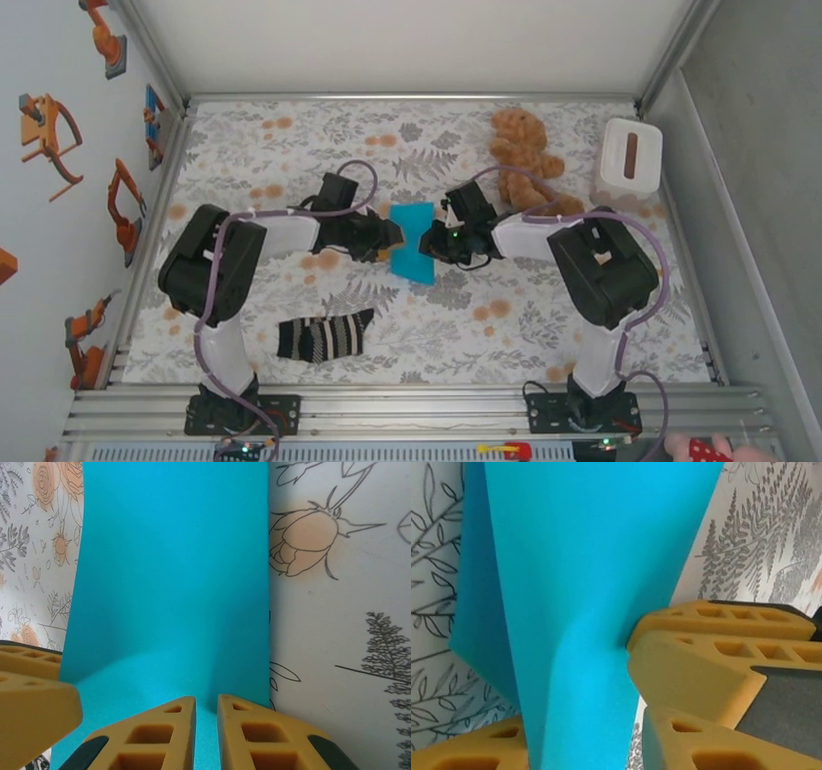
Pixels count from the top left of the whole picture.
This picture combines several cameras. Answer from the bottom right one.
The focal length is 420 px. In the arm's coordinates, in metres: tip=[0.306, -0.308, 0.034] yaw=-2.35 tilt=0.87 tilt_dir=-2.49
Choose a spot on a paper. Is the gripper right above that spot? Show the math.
Paper: pixel (592, 511)
Where the gripper would land: (540, 691)
Offset right in the image ≈ 0.024 m
Offset up in the image ≈ 0.039 m
Image right, in the arm's axes = (cos(yaw), sin(yaw)) = (cos(-2.35), sin(-2.35)) = (-0.703, -0.711)
Image up, in the arm's axes = (-sin(yaw), cos(yaw)) = (0.711, -0.703)
Move = offset right × image right + offset up × image up = 0.024 × (-0.703, -0.711) + 0.039 × (0.711, -0.703) = (0.011, -0.044) m
Goal = tip + move = (0.306, -0.308) + (0.011, -0.044) = (0.317, -0.352) m
Length of the move = √(0.011² + (-0.044)²) = 0.045 m
Lined up (within 0.02 m)? 0.045 ≥ 0.02, so no
